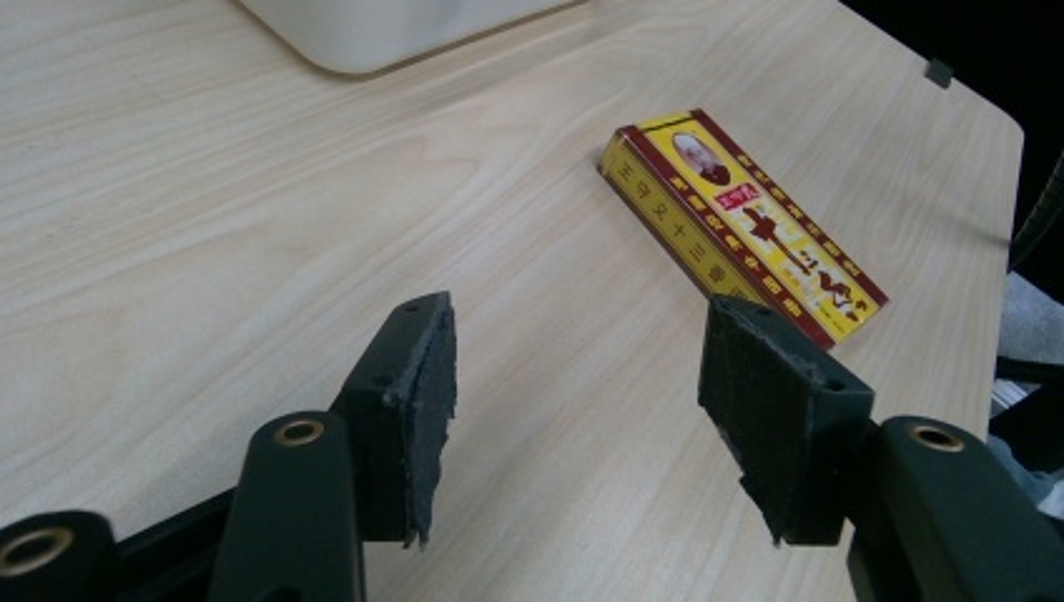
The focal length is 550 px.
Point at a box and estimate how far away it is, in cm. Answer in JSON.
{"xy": [734, 229], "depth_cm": 21.3}
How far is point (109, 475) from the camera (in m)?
0.128
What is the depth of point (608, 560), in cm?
15.4
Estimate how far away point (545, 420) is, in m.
0.172
